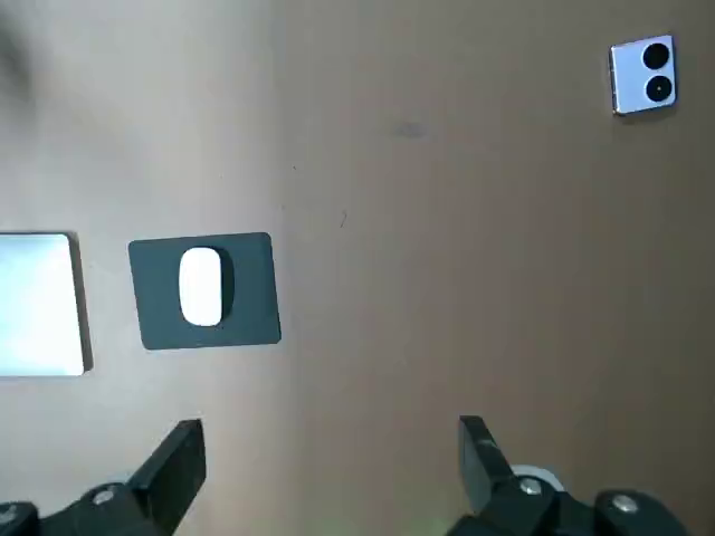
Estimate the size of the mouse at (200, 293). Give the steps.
Physical span ≈ 11.2 cm
Edges: (200, 247), (200, 325)
Apparent span = 325 − 247 = 78 px
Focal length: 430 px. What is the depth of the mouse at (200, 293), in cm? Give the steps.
Distance from the camera = focal length × physical span / apparent span = 430 × 11.2 / 78 = 61.7 cm
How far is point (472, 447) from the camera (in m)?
0.12
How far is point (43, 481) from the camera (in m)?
0.69
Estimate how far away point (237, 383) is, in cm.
64.8
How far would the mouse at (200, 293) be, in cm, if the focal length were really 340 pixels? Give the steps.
Distance from the camera = focal length × physical span / apparent span = 340 × 11.2 / 78 = 48.8 cm
